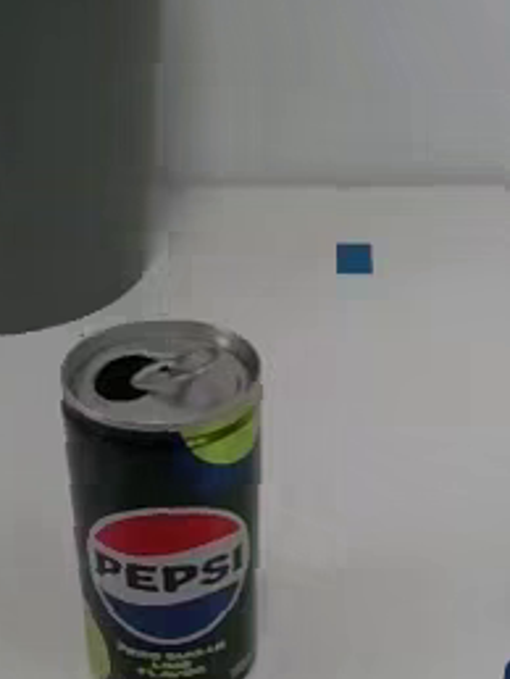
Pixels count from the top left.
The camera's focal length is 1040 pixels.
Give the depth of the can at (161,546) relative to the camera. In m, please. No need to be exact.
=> 0.26 m.
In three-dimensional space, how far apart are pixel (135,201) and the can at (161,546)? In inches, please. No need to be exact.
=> 11 in.
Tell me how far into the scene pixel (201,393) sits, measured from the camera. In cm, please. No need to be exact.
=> 26 cm.
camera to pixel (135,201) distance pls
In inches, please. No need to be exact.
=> 20 in.
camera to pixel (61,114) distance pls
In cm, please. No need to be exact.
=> 44 cm.
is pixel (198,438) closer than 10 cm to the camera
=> No.
